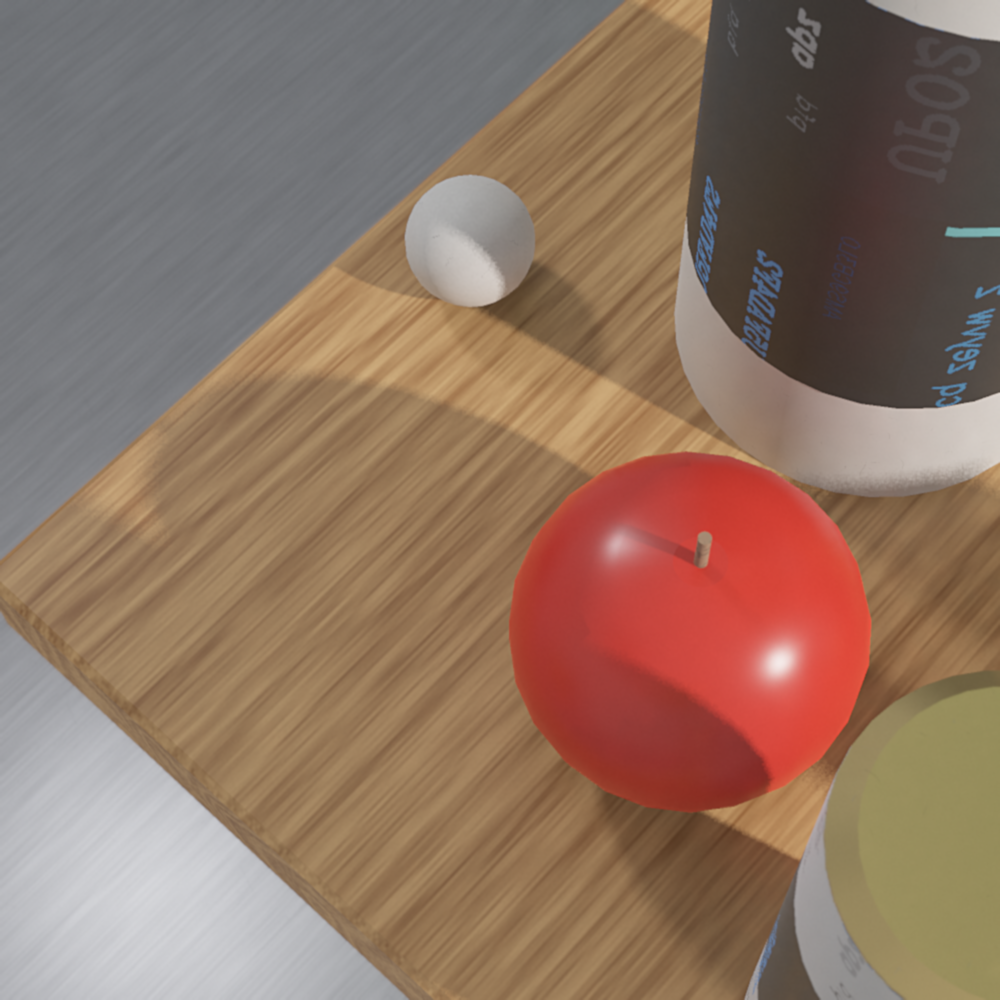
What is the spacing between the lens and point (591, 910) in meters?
0.413

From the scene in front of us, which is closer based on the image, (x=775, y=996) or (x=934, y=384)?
(x=775, y=996)

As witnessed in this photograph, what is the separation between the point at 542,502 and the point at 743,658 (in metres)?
0.093

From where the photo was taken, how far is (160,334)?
155.9cm

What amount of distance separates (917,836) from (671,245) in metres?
0.227

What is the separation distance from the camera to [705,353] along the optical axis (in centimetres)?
44.5

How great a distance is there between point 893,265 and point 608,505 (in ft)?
0.223

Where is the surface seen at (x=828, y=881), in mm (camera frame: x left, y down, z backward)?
(-45, 52, -283)

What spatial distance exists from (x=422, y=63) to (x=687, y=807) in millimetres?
1343

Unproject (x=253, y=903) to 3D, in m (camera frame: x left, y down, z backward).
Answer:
(0.162, 0.266, -1.366)

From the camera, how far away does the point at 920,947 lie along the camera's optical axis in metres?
0.274

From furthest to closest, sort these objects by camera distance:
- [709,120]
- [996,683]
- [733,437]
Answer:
[733,437]
[709,120]
[996,683]

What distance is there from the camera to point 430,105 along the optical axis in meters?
1.649

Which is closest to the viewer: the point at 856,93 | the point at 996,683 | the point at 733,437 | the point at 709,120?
the point at 996,683

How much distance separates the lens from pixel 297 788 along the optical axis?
425 mm

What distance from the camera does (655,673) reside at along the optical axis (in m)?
0.372

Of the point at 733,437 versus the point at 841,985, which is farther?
the point at 733,437

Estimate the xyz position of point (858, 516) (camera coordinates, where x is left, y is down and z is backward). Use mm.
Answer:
(-78, 4, -451)

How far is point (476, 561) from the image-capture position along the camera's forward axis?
0.447 m

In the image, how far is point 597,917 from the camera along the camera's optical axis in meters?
0.412

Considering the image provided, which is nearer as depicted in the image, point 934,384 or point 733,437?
point 934,384

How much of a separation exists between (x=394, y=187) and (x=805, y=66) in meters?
1.293

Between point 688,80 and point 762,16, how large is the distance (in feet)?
0.528
